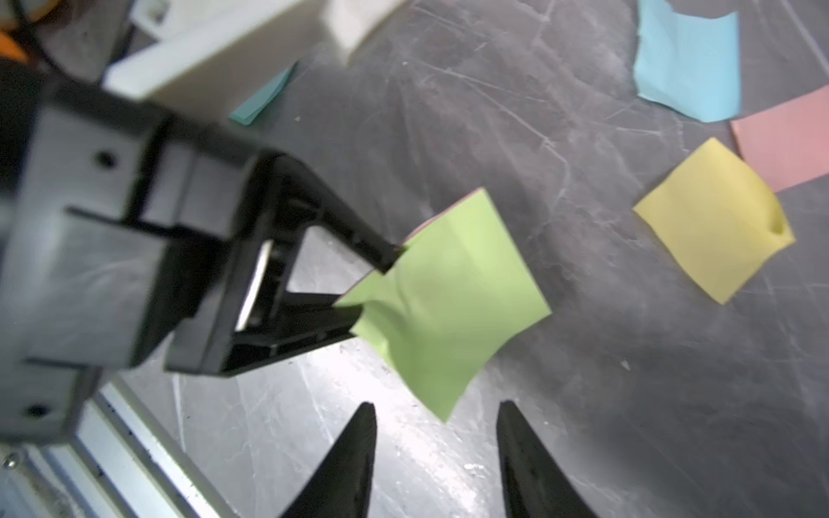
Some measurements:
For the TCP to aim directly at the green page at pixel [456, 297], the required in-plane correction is 0.013 m right and 0.013 m up.
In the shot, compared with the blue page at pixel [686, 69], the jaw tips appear lower.
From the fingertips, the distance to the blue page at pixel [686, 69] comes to 0.271 m.
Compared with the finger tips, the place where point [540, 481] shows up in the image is lower.
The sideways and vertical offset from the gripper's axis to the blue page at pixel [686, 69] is 0.180 m right and 0.105 m up.
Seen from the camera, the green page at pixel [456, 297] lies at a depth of 0.130 m.
